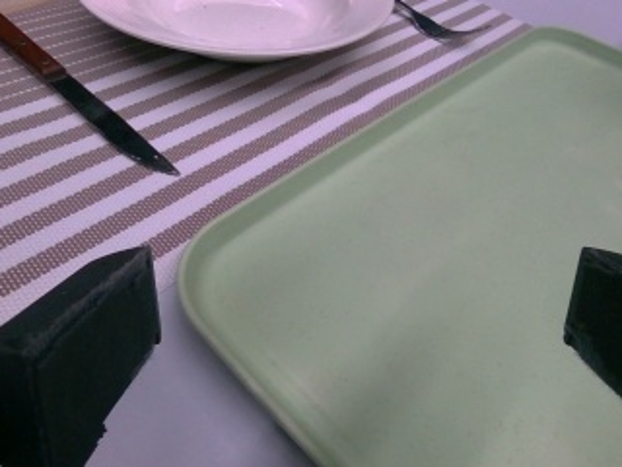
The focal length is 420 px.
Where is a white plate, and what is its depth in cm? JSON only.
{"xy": [228, 30], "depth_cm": 29.2}
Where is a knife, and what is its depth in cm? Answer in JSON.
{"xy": [111, 125], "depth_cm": 22.4}
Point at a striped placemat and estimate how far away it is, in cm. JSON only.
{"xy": [34, 201], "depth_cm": 19.1}
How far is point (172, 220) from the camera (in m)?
0.193
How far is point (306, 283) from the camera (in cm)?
17.7
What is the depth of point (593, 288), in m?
0.081
